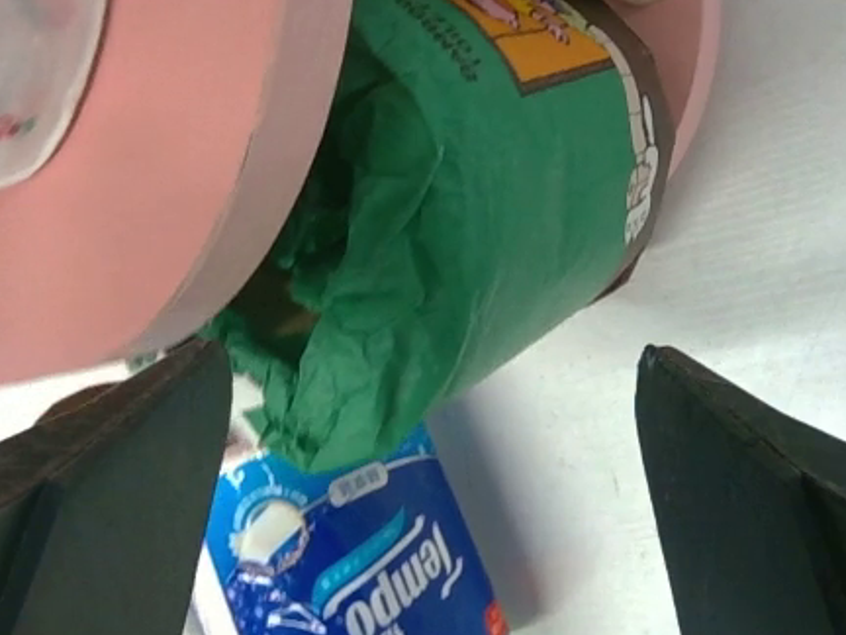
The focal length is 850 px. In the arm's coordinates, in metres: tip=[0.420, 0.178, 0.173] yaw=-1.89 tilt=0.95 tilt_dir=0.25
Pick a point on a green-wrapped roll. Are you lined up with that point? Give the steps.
Green-wrapped roll: at (474, 214)
Spot straight below the gripper: (739, 262)
Error right in the image ≈ -0.007 m
Error up in the image ≈ 0.024 m
Image right, in the arm's axes = (cos(yaw), sin(yaw)) = (cos(-1.89), sin(-1.89)) = (-0.314, -0.949)
Image up, in the arm's axes = (-sin(yaw), cos(yaw)) = (0.949, -0.314)
Move = error right × image right + error up × image up = -0.007 × (-0.314, -0.949) + 0.024 × (0.949, -0.314) = (0.025, -0.001) m
Goal = tip + move = (0.420, 0.178) + (0.025, -0.001) = (0.445, 0.177) m
Length of the move = √(0.025² + (-0.001)²) = 0.025 m
Lined up (within 0.02 m)? 0.025 ≥ 0.02, so no
